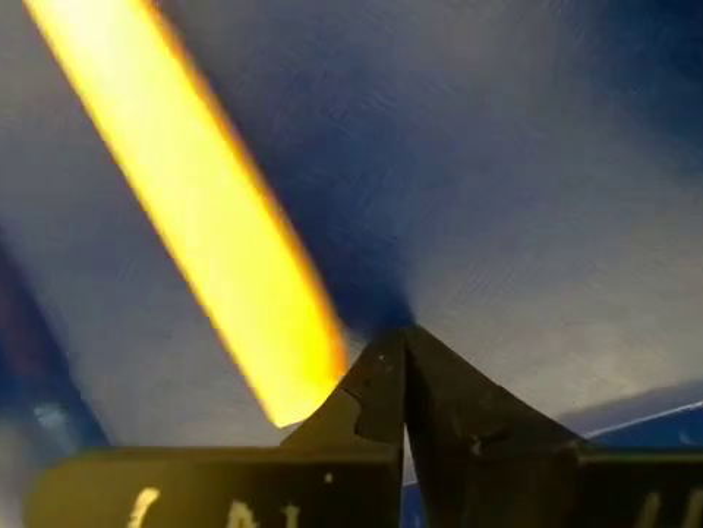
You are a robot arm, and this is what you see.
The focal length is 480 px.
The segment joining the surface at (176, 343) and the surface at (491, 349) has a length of 0.07 m.
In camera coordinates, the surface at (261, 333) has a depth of 0.10 m.
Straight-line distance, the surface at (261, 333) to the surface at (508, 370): 0.06 m.
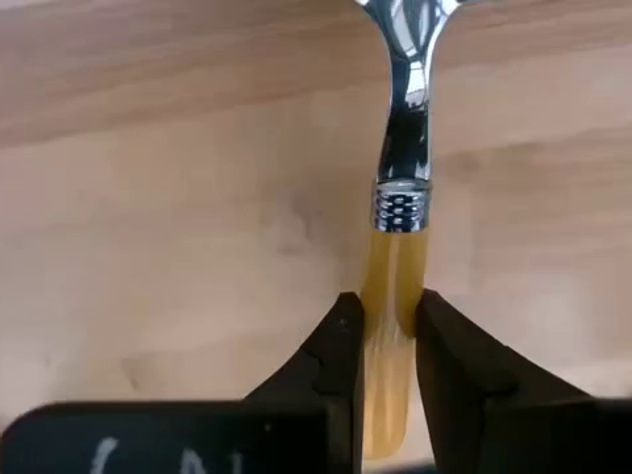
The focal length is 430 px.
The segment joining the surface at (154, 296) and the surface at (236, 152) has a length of 0.05 m.
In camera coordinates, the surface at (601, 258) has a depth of 0.13 m.
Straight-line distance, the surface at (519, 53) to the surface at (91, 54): 0.09 m.
